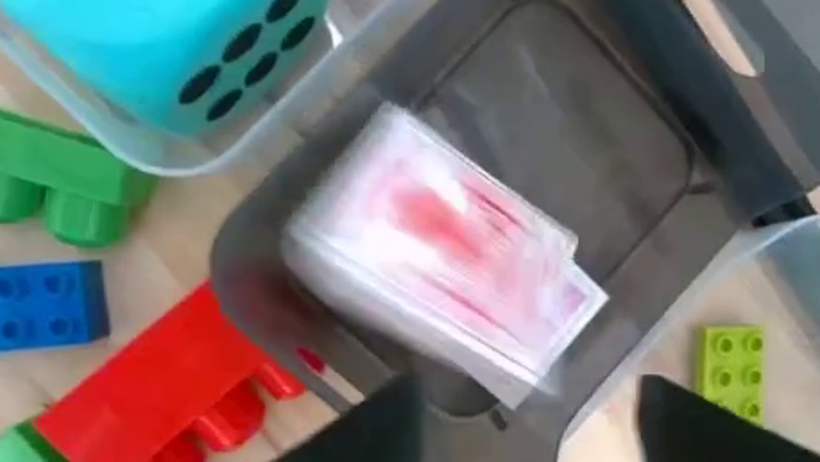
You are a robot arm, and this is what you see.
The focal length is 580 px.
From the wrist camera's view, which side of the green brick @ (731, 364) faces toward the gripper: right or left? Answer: left
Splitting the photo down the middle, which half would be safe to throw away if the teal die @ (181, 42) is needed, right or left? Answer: right
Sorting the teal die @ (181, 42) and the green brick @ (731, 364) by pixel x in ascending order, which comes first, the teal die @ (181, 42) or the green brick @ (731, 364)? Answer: the teal die
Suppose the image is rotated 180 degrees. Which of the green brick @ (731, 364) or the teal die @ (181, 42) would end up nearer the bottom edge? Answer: the teal die
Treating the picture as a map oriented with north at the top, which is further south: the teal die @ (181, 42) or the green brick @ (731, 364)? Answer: the green brick
